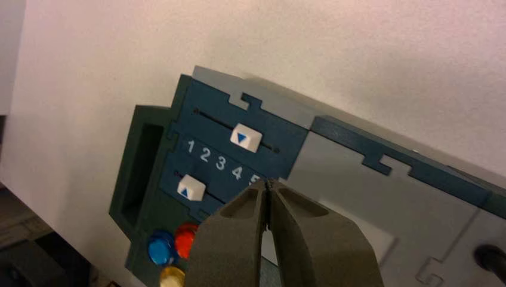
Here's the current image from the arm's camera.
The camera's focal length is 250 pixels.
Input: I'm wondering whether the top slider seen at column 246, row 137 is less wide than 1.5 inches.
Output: Yes.
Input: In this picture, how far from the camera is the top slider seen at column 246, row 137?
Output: 16.7 centimetres.
